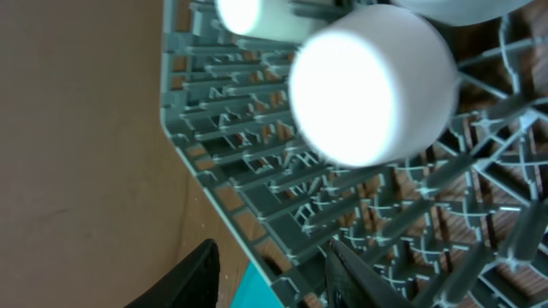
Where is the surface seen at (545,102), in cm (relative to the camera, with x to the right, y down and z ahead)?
(17.3, -3.2, 17.5)

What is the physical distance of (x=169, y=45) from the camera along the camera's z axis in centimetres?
40.0

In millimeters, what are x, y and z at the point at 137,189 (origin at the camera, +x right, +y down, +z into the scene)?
(-306, 84, 631)

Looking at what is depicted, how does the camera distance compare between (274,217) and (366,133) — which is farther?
(274,217)

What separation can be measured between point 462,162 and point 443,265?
109 millimetres

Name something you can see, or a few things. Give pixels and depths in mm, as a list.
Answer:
- bowl [372,85]: 163 mm

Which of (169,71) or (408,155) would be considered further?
(169,71)

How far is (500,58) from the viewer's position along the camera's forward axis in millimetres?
188

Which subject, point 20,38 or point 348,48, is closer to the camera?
point 348,48

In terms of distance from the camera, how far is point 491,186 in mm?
207

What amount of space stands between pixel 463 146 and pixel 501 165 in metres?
0.026

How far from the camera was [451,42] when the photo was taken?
0.207 metres

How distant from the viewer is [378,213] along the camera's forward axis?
0.286 metres

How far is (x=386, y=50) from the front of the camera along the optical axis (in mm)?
158

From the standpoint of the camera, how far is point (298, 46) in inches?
12.43

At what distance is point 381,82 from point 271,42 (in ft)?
0.505

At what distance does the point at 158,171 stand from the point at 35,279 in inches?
14.04

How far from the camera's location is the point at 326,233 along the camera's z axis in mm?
343
